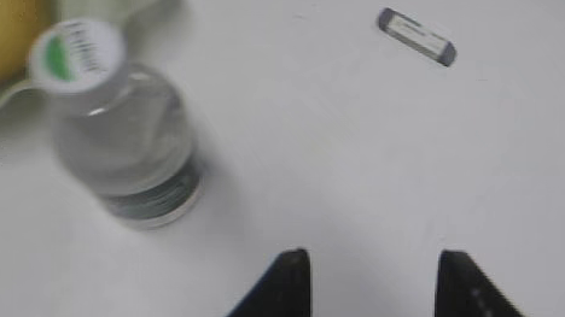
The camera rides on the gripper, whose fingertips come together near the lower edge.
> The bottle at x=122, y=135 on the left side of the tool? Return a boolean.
True
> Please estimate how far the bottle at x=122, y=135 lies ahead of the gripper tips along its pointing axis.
The forward offset of the bottle at x=122, y=135 from the gripper's fingertips along the tool axis is 0.134 metres.
